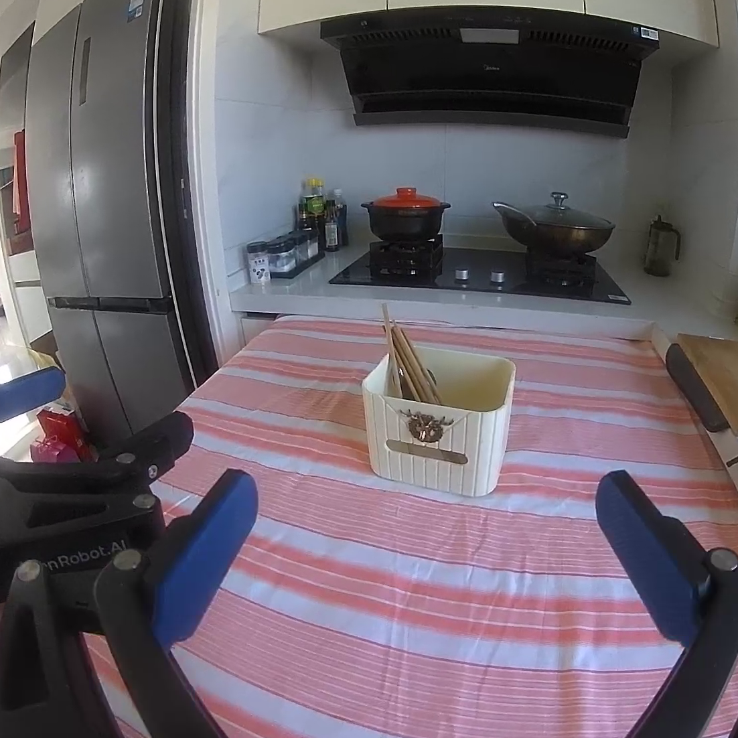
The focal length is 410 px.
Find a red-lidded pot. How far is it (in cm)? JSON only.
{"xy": [400, 217], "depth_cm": 105.8}
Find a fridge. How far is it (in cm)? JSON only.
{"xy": [98, 268], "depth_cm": 96.6}
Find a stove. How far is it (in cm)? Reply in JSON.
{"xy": [418, 265], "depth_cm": 111.2}
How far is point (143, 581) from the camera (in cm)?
6.1
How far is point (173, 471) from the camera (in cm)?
47.3
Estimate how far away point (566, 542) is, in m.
0.394
